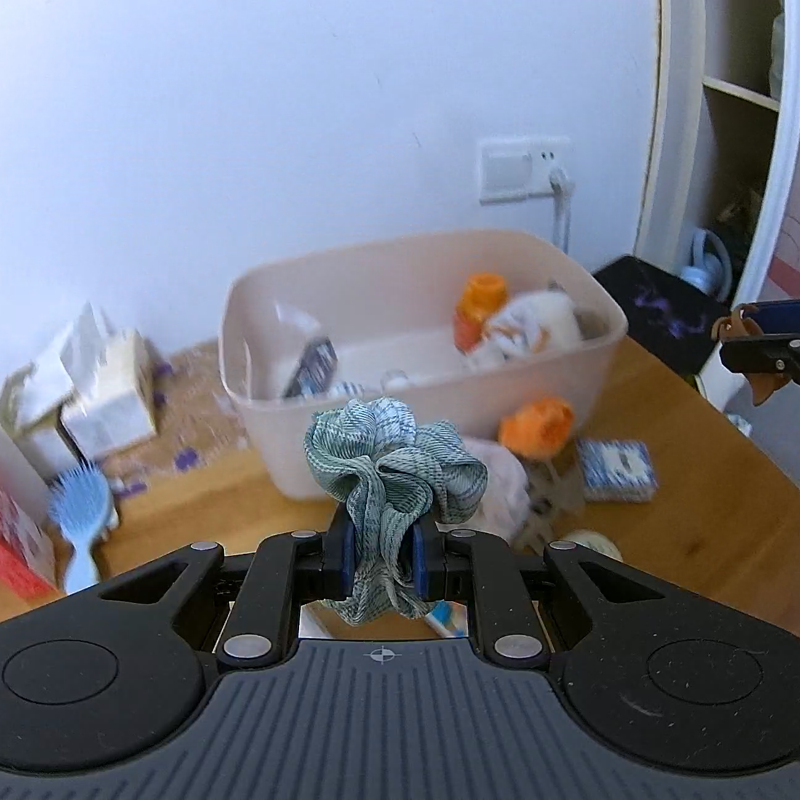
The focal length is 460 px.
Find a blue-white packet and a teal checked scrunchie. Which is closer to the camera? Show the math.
Blue-white packet: pixel (619, 471), depth ≈ 34.3 cm
Teal checked scrunchie: pixel (394, 468), depth ≈ 12.6 cm
Compare the depths: 12.6 < 34.3
Closer: teal checked scrunchie
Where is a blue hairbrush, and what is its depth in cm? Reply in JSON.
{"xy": [80, 511], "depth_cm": 33.1}
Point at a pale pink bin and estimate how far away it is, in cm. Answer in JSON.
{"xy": [287, 456], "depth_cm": 31.4}
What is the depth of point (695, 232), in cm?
85.5
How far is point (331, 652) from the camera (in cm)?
6.1
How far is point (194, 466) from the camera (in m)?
0.397
